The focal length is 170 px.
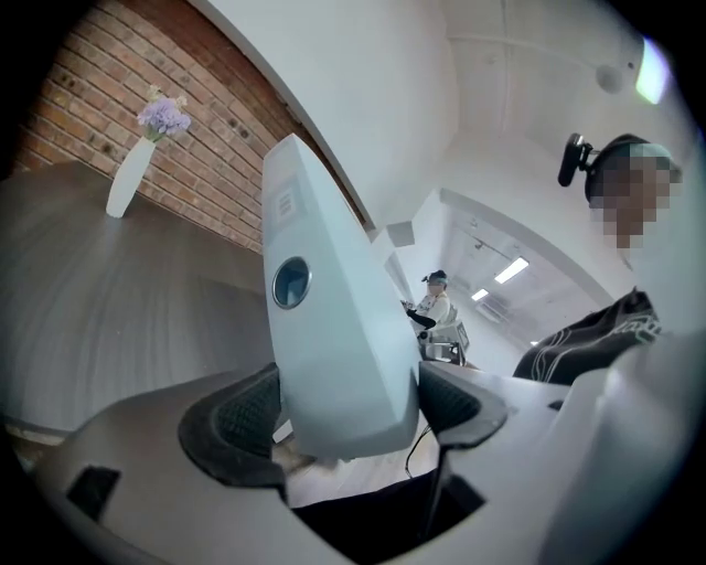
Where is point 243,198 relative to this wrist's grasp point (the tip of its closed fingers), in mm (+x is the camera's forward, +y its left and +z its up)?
(565, 543, 466)

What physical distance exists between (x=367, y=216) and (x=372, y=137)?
0.57 m

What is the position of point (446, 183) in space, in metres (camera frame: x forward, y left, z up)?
(1.337, -0.891, 0.949)

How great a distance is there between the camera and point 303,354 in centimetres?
9.3

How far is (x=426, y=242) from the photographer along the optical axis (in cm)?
252.5

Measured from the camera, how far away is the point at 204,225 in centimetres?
60.4

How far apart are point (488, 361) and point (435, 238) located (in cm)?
502.8

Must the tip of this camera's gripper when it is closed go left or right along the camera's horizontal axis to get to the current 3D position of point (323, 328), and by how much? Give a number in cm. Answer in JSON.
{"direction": "left", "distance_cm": 2.5}

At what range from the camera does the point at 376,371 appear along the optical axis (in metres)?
0.08

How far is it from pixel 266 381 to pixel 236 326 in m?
0.41

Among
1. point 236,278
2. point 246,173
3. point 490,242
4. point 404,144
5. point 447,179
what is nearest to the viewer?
point 236,278

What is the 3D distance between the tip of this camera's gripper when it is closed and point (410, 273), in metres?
2.81

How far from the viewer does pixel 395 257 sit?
78.54 inches

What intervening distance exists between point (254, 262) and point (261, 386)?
834 mm

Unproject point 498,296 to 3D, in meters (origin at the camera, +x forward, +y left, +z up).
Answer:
(3.997, -4.273, -0.405)

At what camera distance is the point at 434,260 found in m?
3.55

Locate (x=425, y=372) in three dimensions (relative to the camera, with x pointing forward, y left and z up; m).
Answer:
(0.094, -0.046, -0.057)

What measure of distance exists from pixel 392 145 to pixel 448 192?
0.78 meters

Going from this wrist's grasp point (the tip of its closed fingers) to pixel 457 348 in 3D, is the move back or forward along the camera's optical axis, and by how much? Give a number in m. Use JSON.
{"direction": "forward", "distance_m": 0.146}

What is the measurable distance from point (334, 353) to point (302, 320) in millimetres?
28

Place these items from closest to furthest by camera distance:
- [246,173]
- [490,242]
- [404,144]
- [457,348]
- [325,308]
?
[325,308], [457,348], [246,173], [404,144], [490,242]

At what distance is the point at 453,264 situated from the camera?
14.440ft

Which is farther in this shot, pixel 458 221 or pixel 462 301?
pixel 462 301

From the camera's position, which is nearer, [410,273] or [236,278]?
[236,278]

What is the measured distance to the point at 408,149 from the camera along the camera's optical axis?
1054mm

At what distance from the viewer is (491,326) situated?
187.26 inches

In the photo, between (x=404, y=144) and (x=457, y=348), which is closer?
(x=457, y=348)
